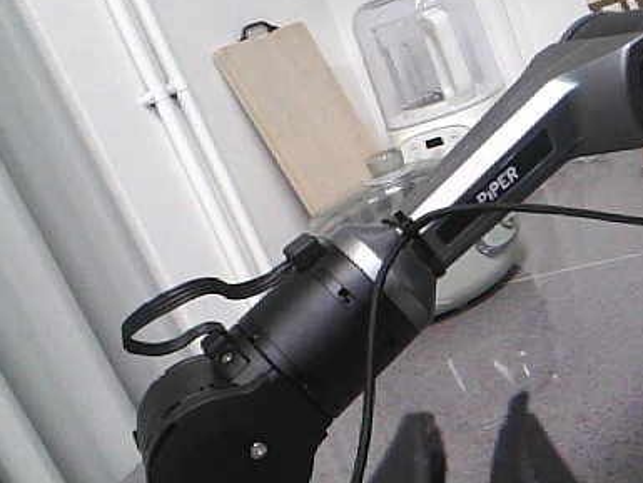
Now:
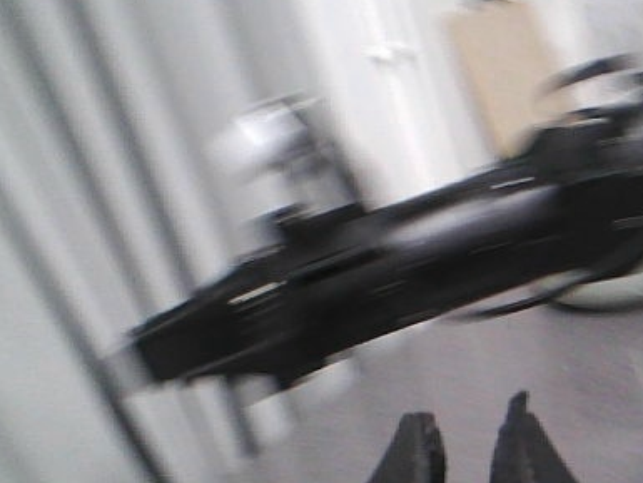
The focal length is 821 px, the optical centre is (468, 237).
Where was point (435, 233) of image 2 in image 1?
moved
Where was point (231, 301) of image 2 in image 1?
moved
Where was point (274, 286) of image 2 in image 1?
moved
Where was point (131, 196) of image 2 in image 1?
out of view
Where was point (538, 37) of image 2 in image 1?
[314, 59]
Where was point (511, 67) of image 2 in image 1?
[291, 92]
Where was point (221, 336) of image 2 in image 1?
moved
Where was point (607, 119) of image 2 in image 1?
moved
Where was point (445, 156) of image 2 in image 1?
[232, 191]
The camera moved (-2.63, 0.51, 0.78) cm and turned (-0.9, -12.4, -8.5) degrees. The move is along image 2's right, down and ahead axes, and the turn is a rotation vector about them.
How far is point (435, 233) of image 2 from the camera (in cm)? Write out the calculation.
In image 1: it moved, so can't triangulate
Depth by eye ≈ 35.4 cm
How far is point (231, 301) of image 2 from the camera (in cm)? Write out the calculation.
In image 1: it moved, so can't triangulate
Depth by eye ≈ 36.4 cm
